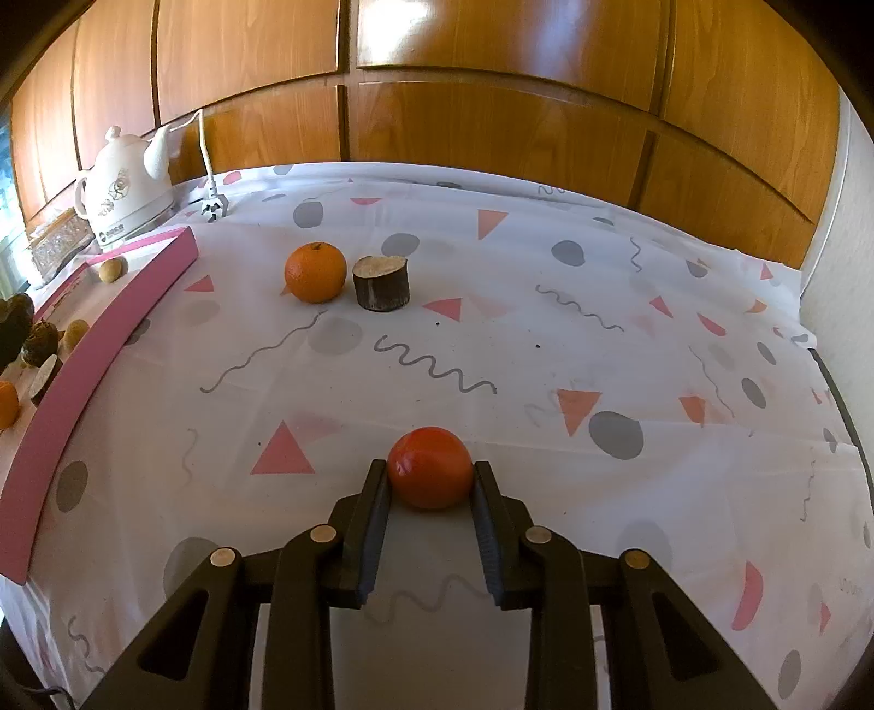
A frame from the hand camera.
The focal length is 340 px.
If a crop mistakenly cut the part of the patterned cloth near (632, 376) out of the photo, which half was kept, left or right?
left

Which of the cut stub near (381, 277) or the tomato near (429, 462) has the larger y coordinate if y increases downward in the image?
the tomato

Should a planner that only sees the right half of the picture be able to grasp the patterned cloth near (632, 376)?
yes

